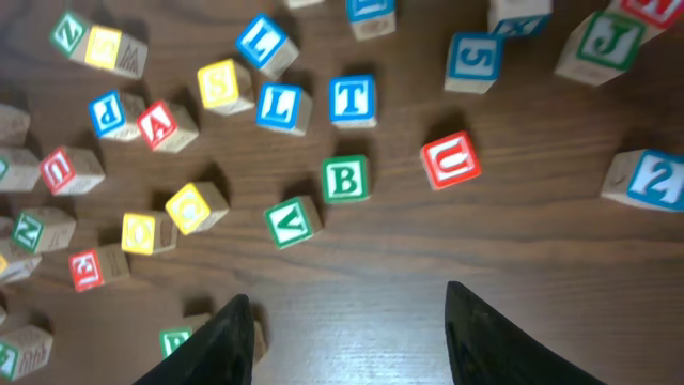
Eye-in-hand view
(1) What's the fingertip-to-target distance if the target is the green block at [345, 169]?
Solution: 152 millimeters
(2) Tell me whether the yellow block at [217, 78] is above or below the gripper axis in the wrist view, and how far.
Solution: 40 millimeters up
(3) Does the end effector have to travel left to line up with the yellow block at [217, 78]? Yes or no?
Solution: Yes
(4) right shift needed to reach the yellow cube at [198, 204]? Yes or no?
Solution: No
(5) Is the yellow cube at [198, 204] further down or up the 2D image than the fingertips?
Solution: Up
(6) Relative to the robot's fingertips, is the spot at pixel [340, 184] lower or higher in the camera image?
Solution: Higher
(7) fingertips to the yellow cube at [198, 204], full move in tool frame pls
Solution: 108 millimeters left / 48 millimeters down / 163 millimeters forward
